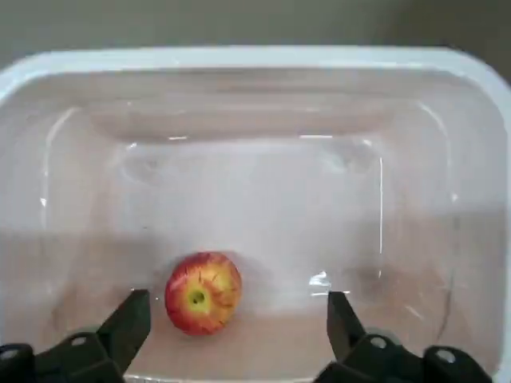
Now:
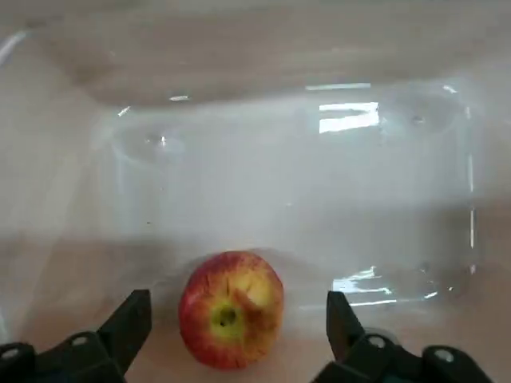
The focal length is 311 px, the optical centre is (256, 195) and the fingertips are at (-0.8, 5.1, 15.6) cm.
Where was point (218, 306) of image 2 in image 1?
[192, 290]
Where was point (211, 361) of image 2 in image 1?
[186, 328]
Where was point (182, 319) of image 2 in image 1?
[167, 298]
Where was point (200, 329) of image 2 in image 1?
[179, 306]
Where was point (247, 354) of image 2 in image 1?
[211, 324]
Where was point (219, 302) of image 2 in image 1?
[194, 287]
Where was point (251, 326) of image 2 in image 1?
[214, 304]
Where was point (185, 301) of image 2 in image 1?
[170, 286]
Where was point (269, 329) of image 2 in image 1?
[227, 307]
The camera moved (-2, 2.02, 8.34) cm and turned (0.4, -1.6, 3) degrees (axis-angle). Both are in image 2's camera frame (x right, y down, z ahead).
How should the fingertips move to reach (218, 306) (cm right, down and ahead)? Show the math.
In image 1: (192, 290)
Lens distortion: small
With the camera's turn undone = (192, 290) rotated by (-0.4, 1.6, -3) degrees = (206, 295)
Shift in x = 206 - 218 = -12 px
Pixels from centre = 206 - 256 = -50 px
Depth = (focal length * move right - pixels from centre * move ahead) / shift = (311 * (-2) - (-50) * 8.34) / (-12) = (-622 - (-417)) / (-12) = -205 / (-12) = 17.1 cm
Right of the camera = (x - centre x) * depth / focal length = (218 - 256) * 17.1 / 311 = -2.1 cm
Down from the camera = (y - centre y) * depth / focal length = (306 - 195) * 17.1 / 311 = 6.1 cm
Offset = (right, down, depth) - fingertips = (-2.1, 6.1, 17.1) - (-0.8, 5.1, 15.6) = (-1.3, 1.0, 1.5) cm
Would closing now pinch that exact spot? maybe
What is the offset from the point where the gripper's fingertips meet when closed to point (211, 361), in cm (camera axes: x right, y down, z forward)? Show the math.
In image 1: (186, 328)
Lens distortion: small
With the camera's turn undone = (186, 328) rotated by (-0.4, 1.6, -3) degrees = (202, 333)
Shift in y = 333 - 361 = -28 px
Pixels from centre = 333 - 195 = 138 px
Depth = (focal length * move down - pixels from centre * move ahead) / shift = (311 * 2.02 - 138 * 8.34) / (-28) = (628.22 - 1150.92) / (-28) = -522.7 / (-28) = 18.7 cm
Right of the camera = (x - centre x) * depth / focal length = (211 - 256) * 18.7 / 311 = -2.7 cm
Down from the camera = (y - centre y) * depth / focal length = (361 - 195) * 18.7 / 311 = 10.0 cm
Offset = (right, down, depth) - fingertips = (-2.7, 10.0, 18.7) - (-0.8, 5.1, 15.6) = (-1.9, 4.9, 3.1) cm
Would closing now pinch that exact spot? no
